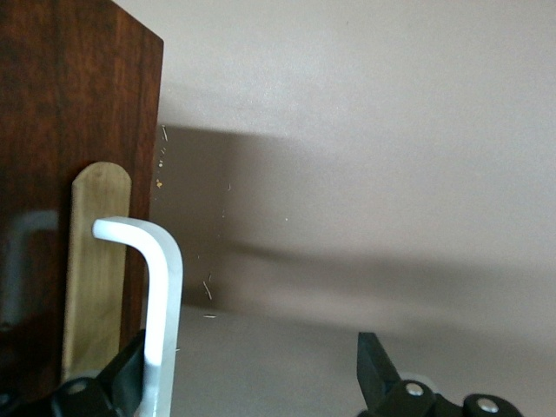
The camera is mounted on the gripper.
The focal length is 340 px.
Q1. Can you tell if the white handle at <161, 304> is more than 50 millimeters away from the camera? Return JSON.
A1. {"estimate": true}

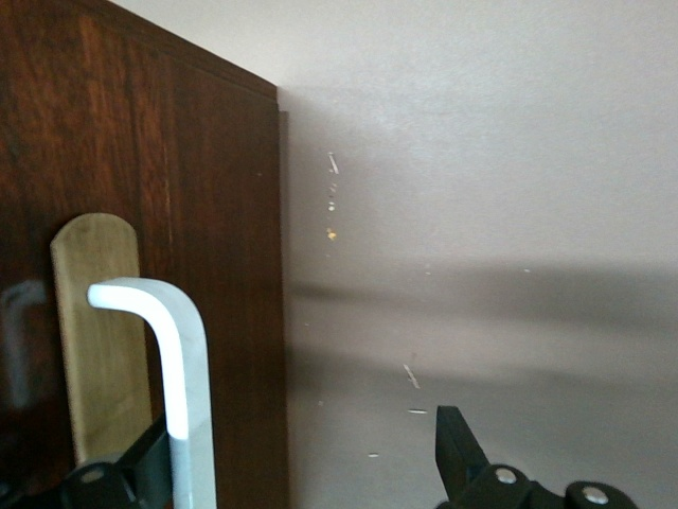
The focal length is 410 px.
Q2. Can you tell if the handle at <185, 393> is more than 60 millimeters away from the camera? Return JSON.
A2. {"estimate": true}

